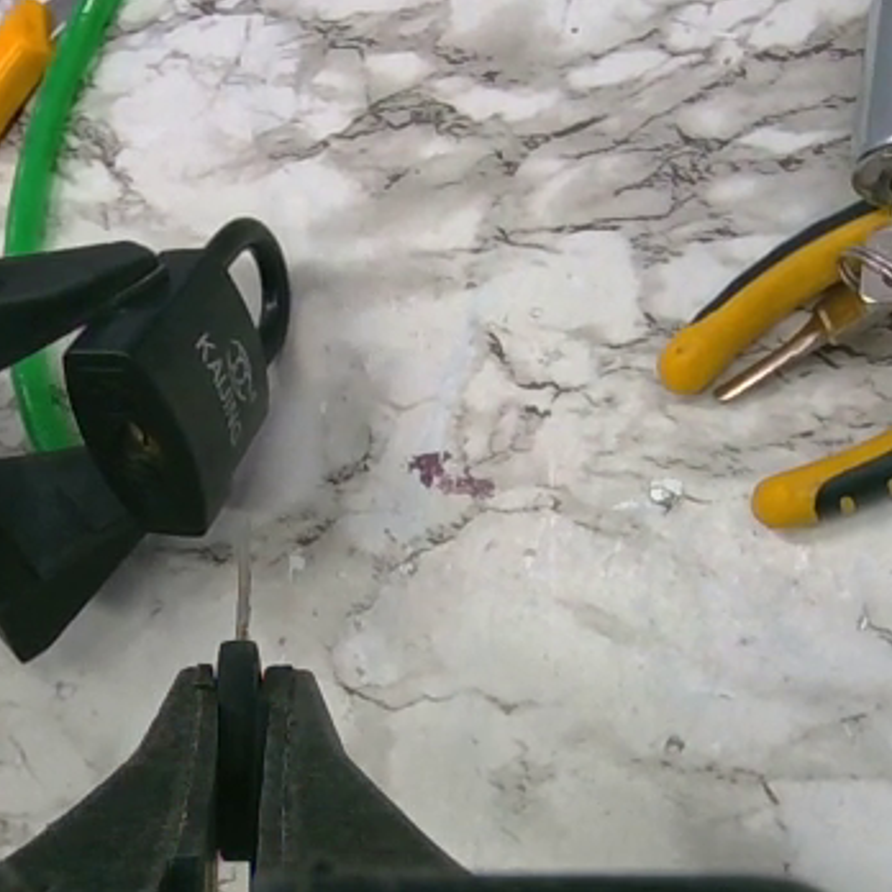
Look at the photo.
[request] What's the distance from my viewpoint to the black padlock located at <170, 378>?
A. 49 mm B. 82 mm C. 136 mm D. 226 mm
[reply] D. 226 mm
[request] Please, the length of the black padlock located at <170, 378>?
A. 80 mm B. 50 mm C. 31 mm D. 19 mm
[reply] A. 80 mm
